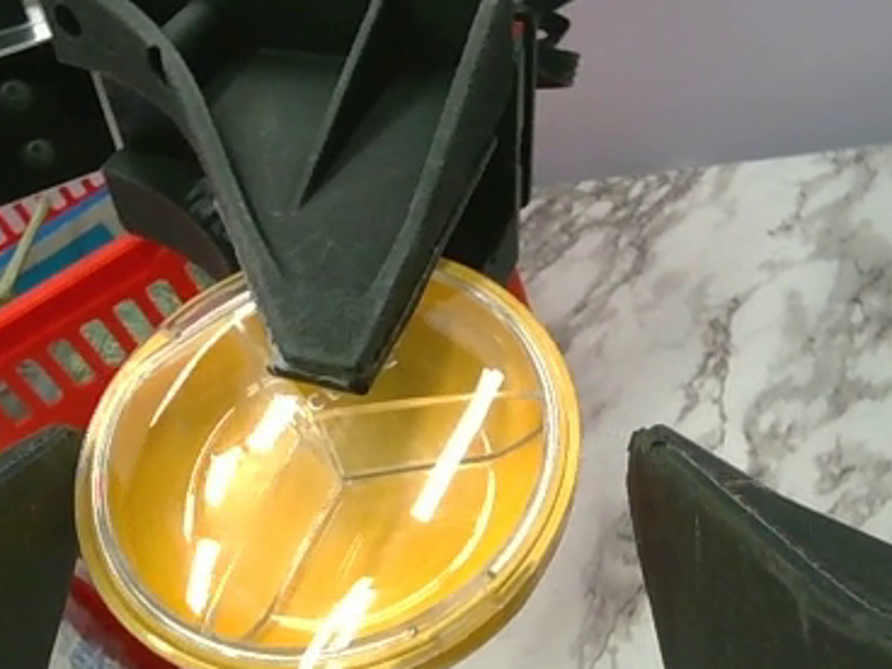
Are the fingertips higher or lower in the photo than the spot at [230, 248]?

lower

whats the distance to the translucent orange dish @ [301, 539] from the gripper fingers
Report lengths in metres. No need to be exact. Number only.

0.02

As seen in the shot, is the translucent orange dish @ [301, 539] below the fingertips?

yes

